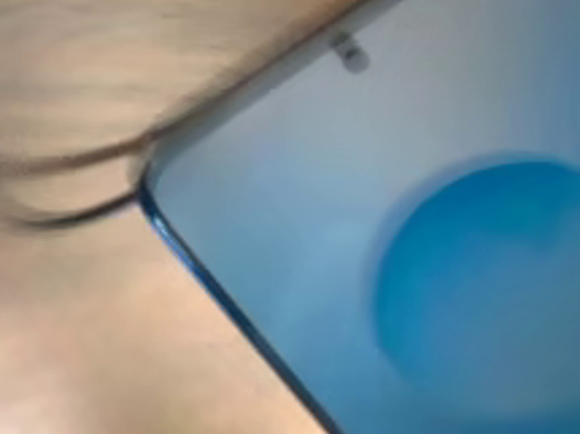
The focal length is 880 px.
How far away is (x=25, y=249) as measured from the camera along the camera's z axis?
26.6 cm

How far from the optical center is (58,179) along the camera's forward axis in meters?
0.255

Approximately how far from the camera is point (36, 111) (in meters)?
0.234

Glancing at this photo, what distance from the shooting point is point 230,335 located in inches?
14.68

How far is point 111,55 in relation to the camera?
0.774 ft

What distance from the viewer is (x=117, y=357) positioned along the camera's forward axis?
0.334 meters

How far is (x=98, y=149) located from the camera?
0.257 meters

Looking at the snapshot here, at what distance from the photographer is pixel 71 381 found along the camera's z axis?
0.327m
